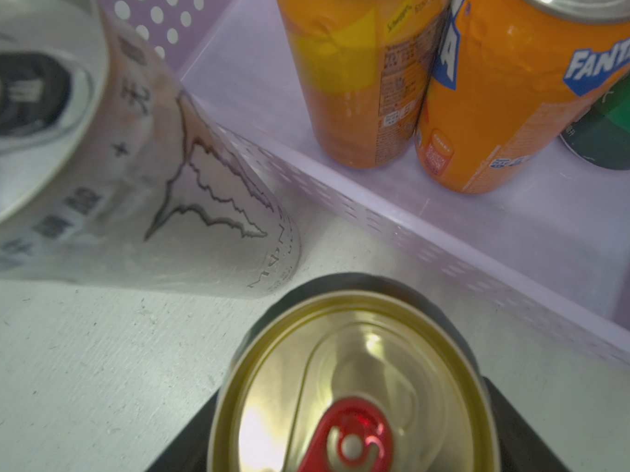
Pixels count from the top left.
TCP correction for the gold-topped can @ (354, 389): 0 cm to the right, 3 cm up
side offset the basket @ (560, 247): 13 cm to the right
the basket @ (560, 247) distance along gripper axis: 9 cm
